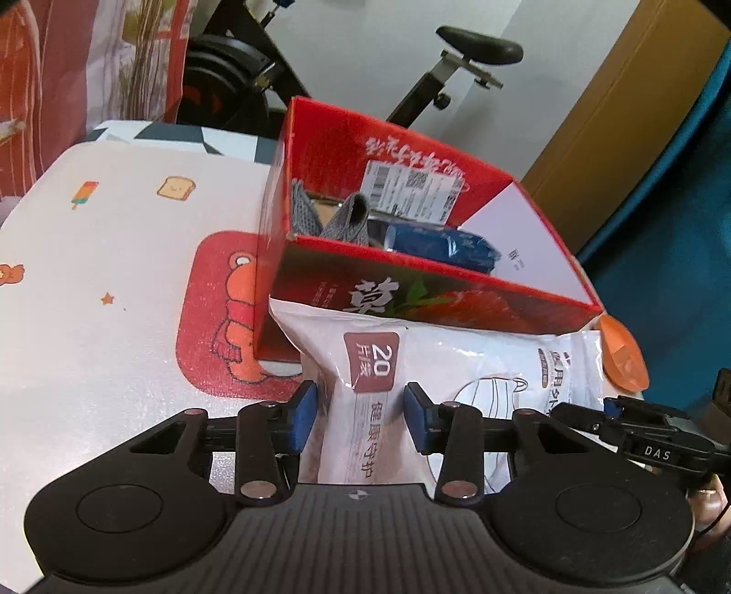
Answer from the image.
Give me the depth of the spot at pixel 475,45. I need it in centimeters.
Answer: ~64.2 cm
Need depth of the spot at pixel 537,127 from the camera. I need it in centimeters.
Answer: ~71.4 cm
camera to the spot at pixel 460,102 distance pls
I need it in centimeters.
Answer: ~105.8 cm
